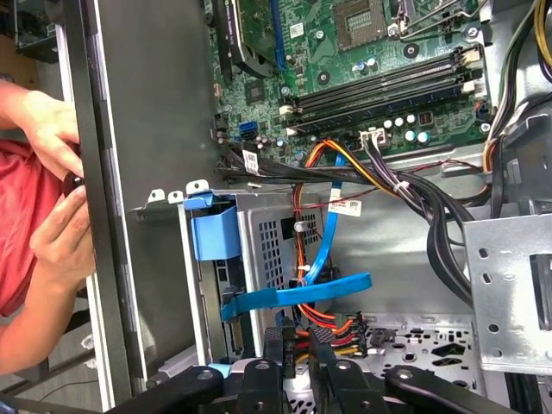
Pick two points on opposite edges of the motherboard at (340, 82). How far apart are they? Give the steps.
Real size ≈ 25.1 cm
Endpoints: (215, 82), (486, 82)
Size in the image = 486 − 215 = 271 px
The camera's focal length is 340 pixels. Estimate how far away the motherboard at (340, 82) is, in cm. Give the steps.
Distance = focal length × real size / size in the image = 340 × 25.1 / 271 = 31.5 cm
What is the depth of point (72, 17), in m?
0.225
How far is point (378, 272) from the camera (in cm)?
31.6
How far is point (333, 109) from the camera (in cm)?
30.4
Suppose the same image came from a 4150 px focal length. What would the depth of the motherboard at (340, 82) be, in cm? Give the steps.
Distance = focal length × real size / size in the image = 4150 × 25.1 / 271 = 384.4 cm
